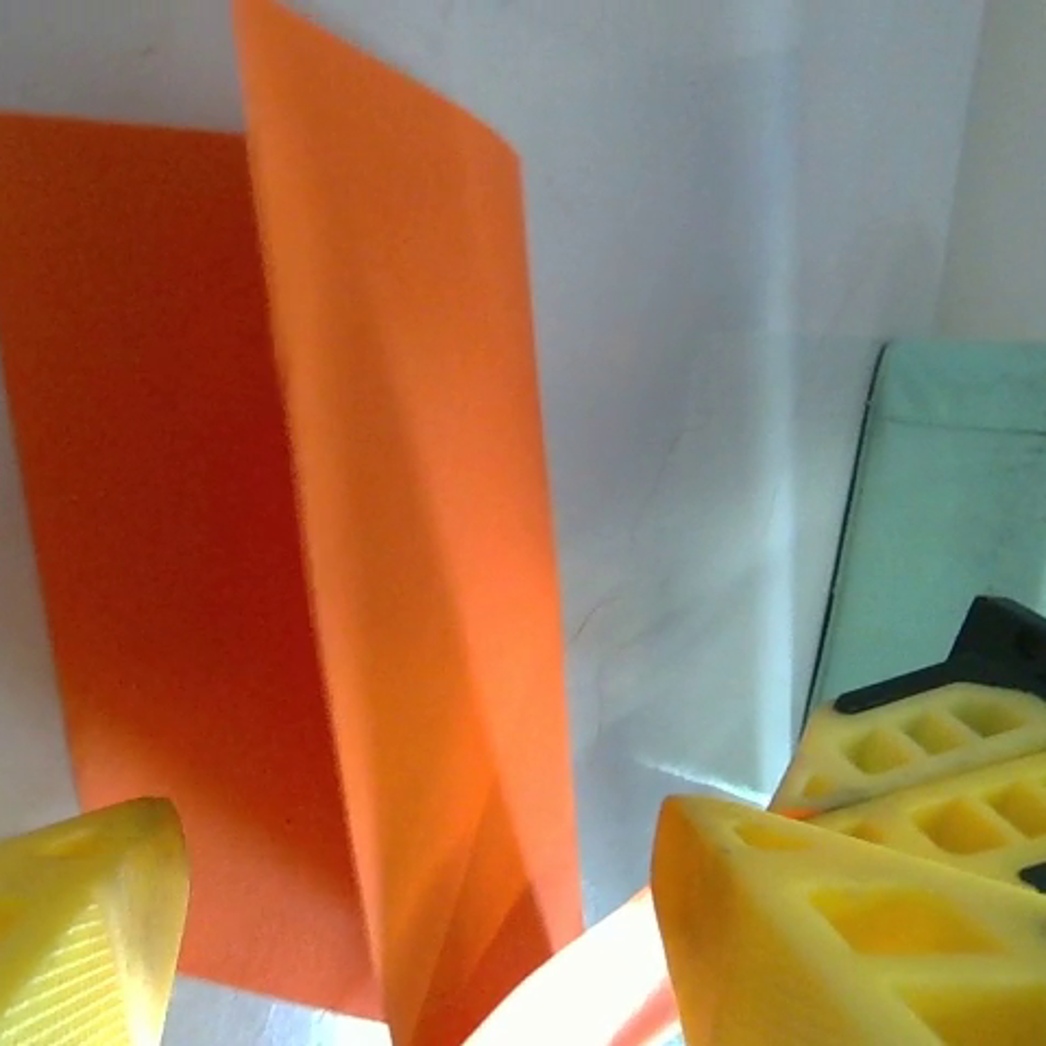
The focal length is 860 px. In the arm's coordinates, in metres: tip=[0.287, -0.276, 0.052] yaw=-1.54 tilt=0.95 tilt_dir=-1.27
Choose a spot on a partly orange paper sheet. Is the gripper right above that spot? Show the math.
Partly orange paper sheet: pixel (299, 576)
Spot straight below the gripper: (207, 750)
Error right in the image ≈ 0.017 m
Error up in the image ≈ 0.019 m
Image right, in the arm's axes = (cos(yaw), sin(yaw)) = (cos(-1.54), sin(-1.54)) = (0.031, -1.000)
Image up, in the arm's axes = (-sin(yaw), cos(yaw)) = (1.000, 0.031)
Move = error right * image right + error up * image up = 0.017 * (0.031, -1.000) + 0.019 * (1.000, 0.031) = (0.020, -0.016) m
Goal = tip + move = (0.287, -0.276) + (0.020, -0.016) = (0.307, -0.292) m
Distance to move = sqrt(0.020^2 + (-0.016)^2) = 0.026 m
Lined up (within 0.02 m)? 0.026 >= 0.02, so no
